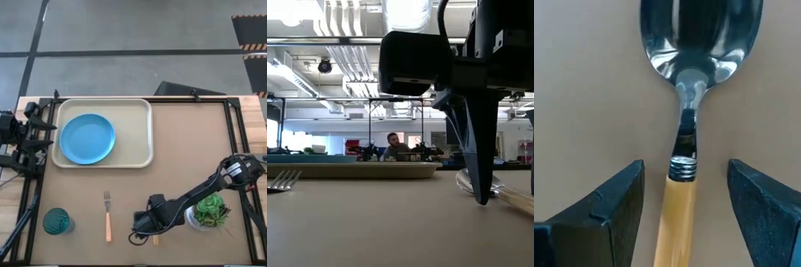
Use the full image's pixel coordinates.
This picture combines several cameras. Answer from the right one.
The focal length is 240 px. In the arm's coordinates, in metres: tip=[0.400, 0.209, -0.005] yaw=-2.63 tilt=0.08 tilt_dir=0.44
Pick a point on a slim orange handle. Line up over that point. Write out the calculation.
Slim orange handle: at (681, 200)
Going straight down, the gripper lands at: (692, 175)
Gap right in the image ≈ -0.004 m
Gap up in the image ≈ -0.008 m
Image right, in the arm's axes = (cos(yaw), sin(yaw)) = (cos(-2.63), sin(-2.63)) = (-0.872, -0.490)
Image up, in the arm's axes = (-sin(yaw), cos(yaw)) = (0.490, -0.872)
Move = gap right × image right + gap up × image up = -0.004 × (-0.872, -0.490) + (-0.008) × (0.490, -0.872) = (0.000, 0.009) m
Target = tip + move = (0.400, 0.209) + (0.000, 0.009) = (0.400, 0.218) m
Length of the move = √(0.000² + 0.009²) = 0.009 m
Lined up before moving (within 0.02 m)? 0.009 < 0.02, so yes
